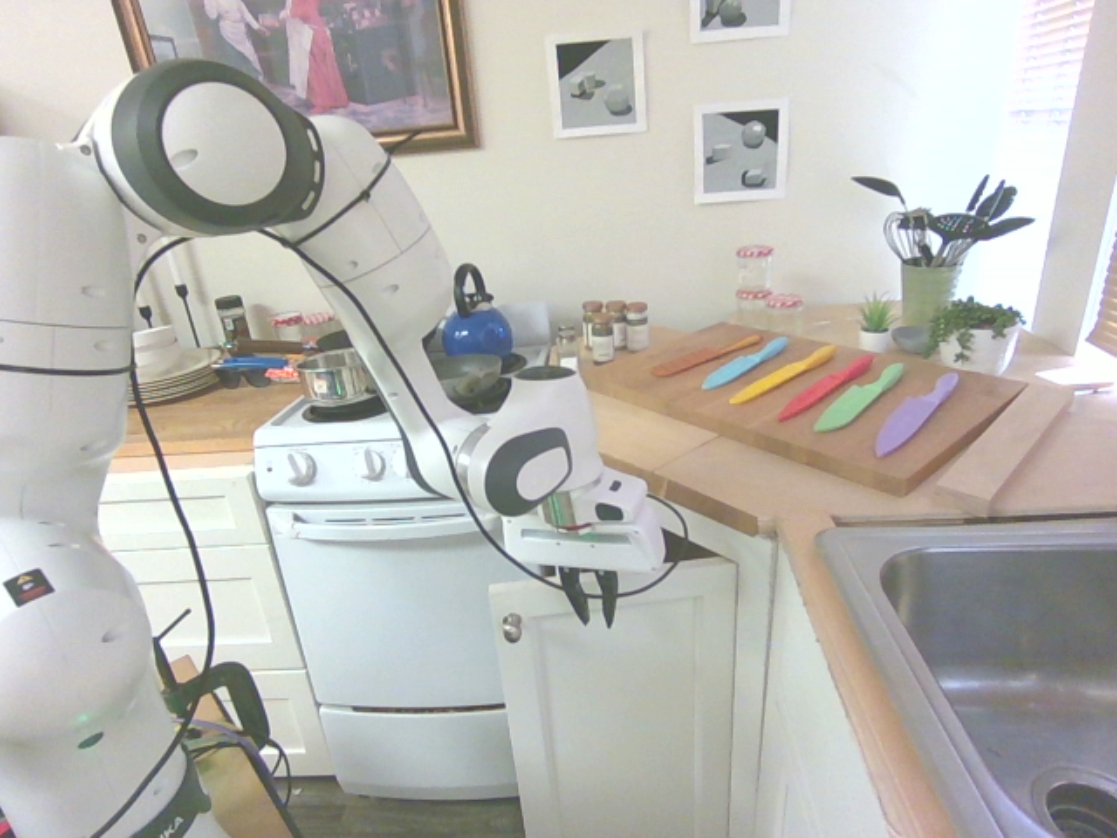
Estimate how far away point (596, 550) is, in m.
0.81
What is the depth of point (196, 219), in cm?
40.9
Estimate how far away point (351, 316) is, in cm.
58.0
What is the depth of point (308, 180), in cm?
44.8
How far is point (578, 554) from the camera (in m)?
0.83
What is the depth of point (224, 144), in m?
0.39
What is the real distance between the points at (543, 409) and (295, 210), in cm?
33.0
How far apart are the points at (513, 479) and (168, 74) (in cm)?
42.0
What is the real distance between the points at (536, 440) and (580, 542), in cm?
18.8
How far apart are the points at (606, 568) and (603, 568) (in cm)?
0.5
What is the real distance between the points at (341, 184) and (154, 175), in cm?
13.7
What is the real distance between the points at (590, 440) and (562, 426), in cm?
5.5
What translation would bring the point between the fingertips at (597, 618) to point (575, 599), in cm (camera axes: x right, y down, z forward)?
-3.0, -2.8, -1.4
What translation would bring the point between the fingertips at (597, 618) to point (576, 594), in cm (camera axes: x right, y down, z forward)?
-2.8, -3.6, -1.9
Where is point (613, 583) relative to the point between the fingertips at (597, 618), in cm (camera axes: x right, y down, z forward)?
1.7, -5.5, -4.0
